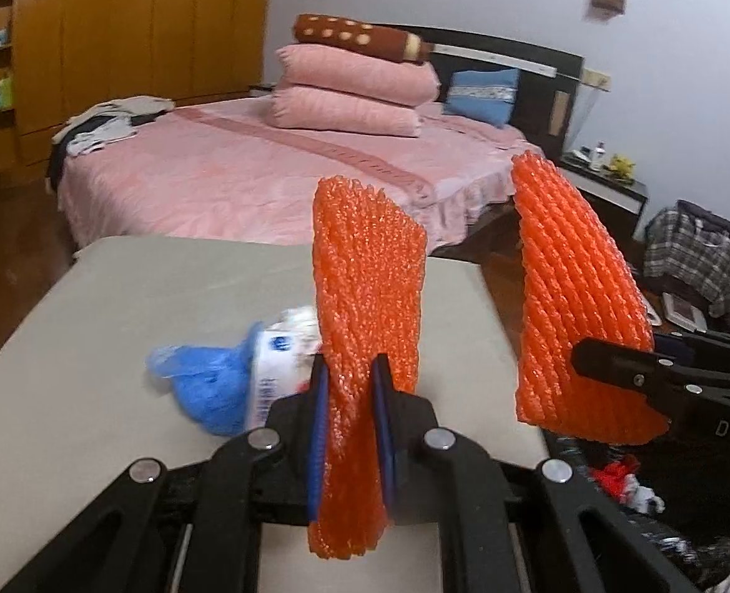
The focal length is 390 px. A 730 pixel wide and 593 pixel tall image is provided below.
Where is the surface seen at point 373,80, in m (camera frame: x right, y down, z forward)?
(0.039, -0.797, 1.270)

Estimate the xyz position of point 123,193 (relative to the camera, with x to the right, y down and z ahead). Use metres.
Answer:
(-0.572, -0.238, 0.757)

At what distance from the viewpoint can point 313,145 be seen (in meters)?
1.177

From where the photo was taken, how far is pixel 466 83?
6.133 feet

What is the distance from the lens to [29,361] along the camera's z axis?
28.5 cm

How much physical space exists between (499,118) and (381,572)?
1.981 m

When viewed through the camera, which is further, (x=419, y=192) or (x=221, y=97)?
(x=221, y=97)

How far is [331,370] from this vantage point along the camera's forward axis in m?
0.111

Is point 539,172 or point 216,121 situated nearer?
point 539,172

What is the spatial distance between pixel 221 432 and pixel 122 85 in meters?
3.149

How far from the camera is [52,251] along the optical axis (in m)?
1.365

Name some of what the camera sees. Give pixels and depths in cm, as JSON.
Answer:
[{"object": "grey table", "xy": [54, 364], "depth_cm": 29.3}, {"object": "blue plastic bag", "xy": [204, 383], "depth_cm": 28.0}, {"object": "pink bed", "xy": [235, 177], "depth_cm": 87.3}]

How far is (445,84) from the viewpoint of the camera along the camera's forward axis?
6.811 feet

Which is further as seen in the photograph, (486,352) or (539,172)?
(486,352)

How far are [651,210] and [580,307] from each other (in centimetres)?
212.9

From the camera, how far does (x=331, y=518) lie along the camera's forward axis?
97mm

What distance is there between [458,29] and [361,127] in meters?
1.312

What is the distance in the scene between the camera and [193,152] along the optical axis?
40.54 inches
